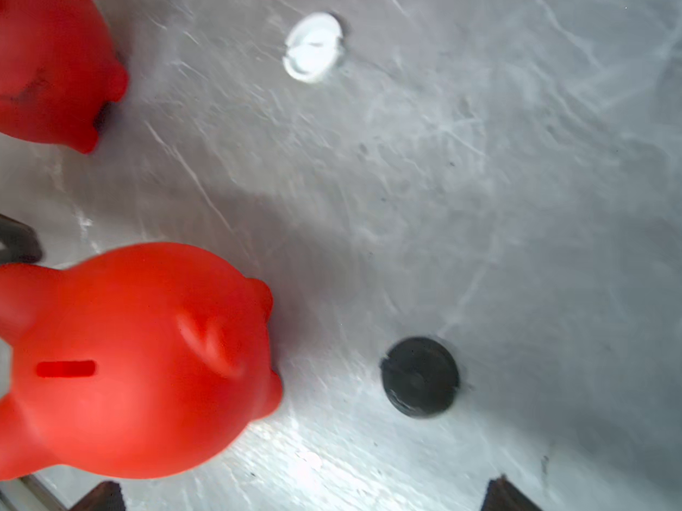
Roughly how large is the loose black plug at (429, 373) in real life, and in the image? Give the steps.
Real size ≈ 3.4 cm
Opposite edges: (385, 391), (456, 363)
Size in the image = √((456 − 385)² + (391 − 363)²) = 76 px
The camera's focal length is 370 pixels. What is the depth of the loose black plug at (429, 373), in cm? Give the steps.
Depth = focal length × real size ÷ size in the image = 370 × 3.4 ÷ 76 = 16.6 cm
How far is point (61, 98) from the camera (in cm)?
25.4
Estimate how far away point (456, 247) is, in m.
0.172
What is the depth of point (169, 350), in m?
0.134
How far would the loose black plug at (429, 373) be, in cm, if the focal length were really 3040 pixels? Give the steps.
Depth = focal length × real size ÷ size in the image = 3040 × 3.4 ÷ 76 = 136.0 cm
